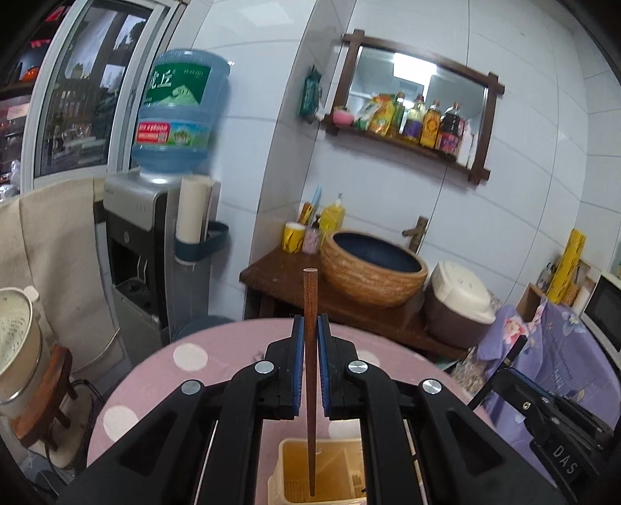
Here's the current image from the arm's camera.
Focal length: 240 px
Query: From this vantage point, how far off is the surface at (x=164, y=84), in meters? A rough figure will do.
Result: 0.41
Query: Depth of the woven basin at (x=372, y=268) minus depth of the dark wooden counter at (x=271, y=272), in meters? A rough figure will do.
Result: -0.14
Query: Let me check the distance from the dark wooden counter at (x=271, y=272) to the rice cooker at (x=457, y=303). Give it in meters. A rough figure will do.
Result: 0.59
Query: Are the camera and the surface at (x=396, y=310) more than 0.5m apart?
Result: yep
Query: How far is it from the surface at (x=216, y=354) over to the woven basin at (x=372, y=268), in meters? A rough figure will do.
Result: 0.46
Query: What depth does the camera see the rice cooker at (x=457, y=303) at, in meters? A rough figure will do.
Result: 0.56
